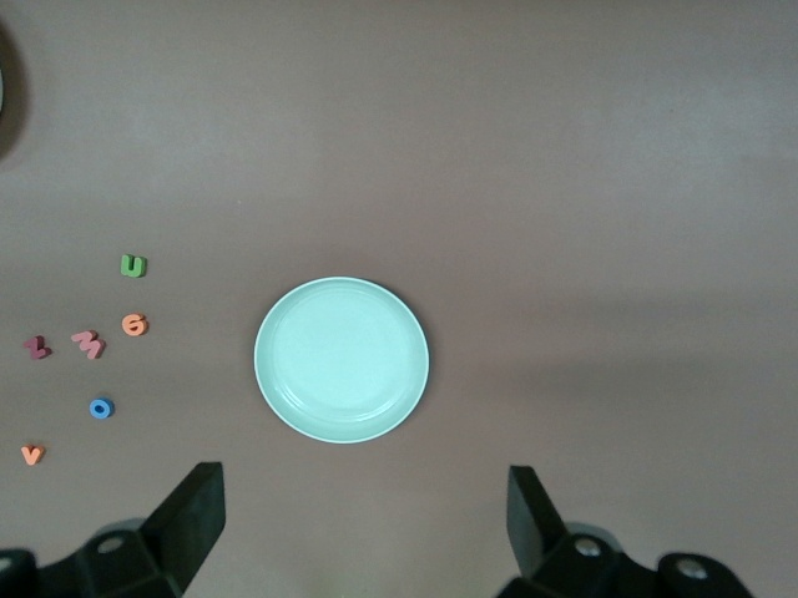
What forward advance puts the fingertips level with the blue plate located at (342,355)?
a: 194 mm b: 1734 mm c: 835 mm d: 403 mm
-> d: 403 mm
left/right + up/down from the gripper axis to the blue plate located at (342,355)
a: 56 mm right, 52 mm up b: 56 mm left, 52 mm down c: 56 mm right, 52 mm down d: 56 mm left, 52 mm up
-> b: 56 mm left, 52 mm down
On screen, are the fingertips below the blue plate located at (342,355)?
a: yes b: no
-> a: yes
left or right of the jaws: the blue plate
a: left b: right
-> a: left
